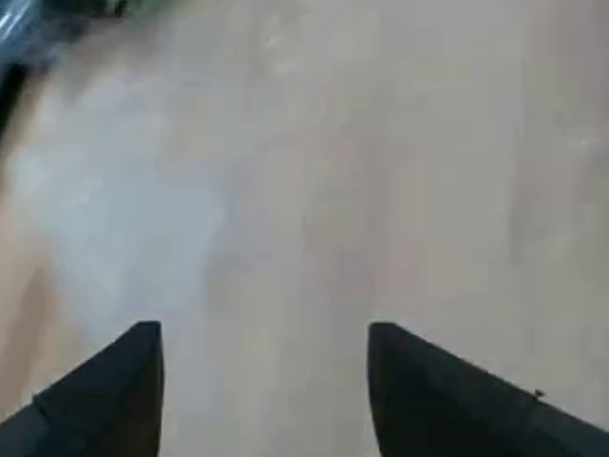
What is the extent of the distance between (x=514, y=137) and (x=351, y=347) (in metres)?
0.087

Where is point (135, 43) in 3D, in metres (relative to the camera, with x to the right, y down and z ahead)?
(-0.109, -0.118, 0.395)

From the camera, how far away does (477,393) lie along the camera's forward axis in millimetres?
80

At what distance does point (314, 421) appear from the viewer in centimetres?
20.6

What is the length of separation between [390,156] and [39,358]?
0.641 ft

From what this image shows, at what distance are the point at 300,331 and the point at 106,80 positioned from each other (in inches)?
9.73

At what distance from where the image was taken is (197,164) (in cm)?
30.1

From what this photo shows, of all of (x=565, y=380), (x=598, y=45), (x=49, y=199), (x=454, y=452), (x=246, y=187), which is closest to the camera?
(x=454, y=452)

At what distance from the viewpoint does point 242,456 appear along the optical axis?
0.700 ft

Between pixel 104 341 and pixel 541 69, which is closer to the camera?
pixel 541 69

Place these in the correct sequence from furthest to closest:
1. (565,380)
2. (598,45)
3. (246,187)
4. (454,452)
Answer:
(246,187)
(598,45)
(565,380)
(454,452)

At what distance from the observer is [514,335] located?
0.187 m

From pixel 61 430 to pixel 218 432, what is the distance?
0.551 ft

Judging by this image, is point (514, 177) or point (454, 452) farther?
point (514, 177)

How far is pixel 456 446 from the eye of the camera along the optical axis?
7.8cm

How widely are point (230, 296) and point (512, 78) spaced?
0.129m

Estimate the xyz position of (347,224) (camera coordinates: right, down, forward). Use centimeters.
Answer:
(1.5, -0.1, 23.6)

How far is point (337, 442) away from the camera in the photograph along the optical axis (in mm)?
198

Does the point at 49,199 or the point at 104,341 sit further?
the point at 49,199

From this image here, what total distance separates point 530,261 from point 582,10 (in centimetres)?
9.1

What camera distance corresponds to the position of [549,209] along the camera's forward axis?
0.653 ft

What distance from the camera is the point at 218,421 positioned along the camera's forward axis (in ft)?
0.738

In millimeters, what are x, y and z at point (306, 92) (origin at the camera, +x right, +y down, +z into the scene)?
(0, -60, 282)
